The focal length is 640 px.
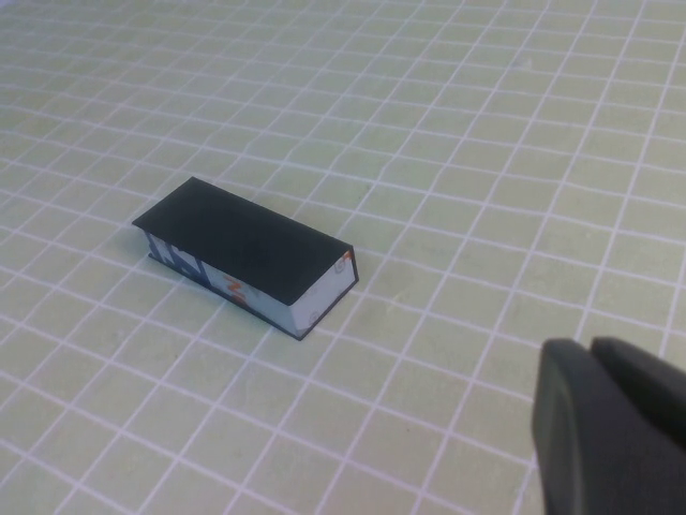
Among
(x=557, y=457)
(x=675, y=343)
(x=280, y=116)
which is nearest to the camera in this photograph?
(x=557, y=457)

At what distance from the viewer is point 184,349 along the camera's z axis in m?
0.453

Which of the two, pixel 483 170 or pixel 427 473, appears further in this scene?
pixel 483 170

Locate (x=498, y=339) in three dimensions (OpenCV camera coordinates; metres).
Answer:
(0.106, 0.048, 0.416)

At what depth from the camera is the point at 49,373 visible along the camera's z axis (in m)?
0.457

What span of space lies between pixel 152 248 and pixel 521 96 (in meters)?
0.361

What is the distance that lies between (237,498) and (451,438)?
0.417 feet

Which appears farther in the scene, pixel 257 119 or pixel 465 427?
pixel 257 119

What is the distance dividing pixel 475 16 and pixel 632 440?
0.720 m

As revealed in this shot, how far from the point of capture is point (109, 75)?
0.773 metres

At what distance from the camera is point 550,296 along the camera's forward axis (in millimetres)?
434

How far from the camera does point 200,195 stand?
20.26 inches

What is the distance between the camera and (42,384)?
45.2cm

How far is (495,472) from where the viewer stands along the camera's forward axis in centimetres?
35.5

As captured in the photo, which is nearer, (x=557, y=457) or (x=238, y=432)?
(x=557, y=457)

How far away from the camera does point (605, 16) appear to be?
679 millimetres

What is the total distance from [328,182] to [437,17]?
304 mm

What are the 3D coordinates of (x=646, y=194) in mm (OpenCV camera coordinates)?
(234, -52, 486)

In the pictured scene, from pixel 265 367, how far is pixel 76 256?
0.218m

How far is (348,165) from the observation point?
0.572 m

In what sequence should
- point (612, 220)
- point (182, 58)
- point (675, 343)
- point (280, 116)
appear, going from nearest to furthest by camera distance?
1. point (675, 343)
2. point (612, 220)
3. point (280, 116)
4. point (182, 58)

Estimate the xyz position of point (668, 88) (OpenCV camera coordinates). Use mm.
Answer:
(295, -156, 574)

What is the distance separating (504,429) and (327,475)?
0.105 m
